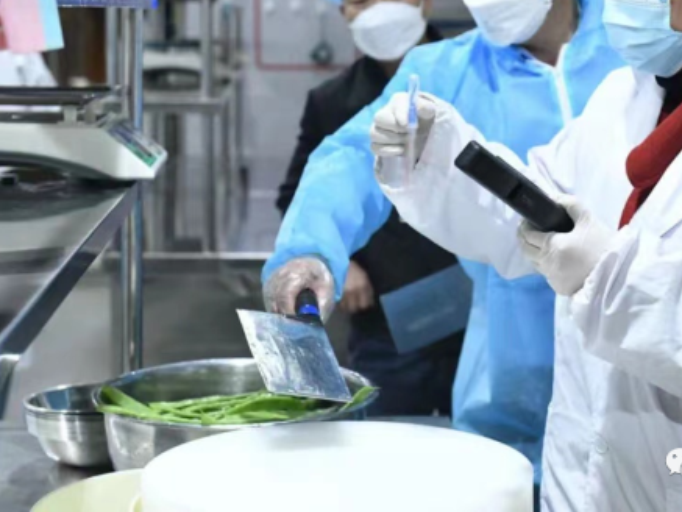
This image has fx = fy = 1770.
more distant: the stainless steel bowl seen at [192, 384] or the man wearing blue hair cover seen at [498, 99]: The man wearing blue hair cover
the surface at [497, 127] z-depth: 2.6m
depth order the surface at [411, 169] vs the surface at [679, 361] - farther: The surface at [411, 169]
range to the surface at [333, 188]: 2.4m
